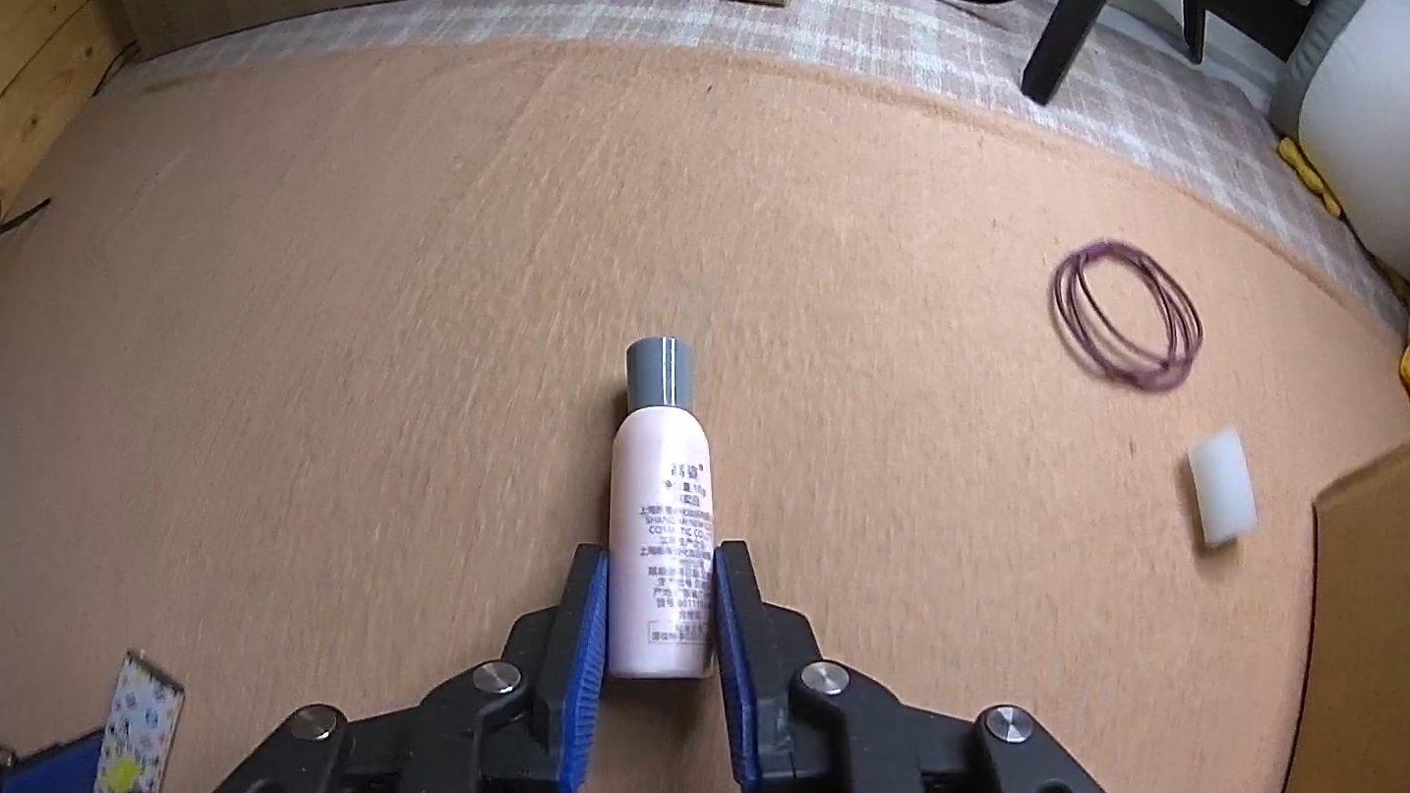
narrower than 0.009 m, the pink bottle? Return a boolean.
False

distance camera the pink bottle
Give it in m.
0.115 m.

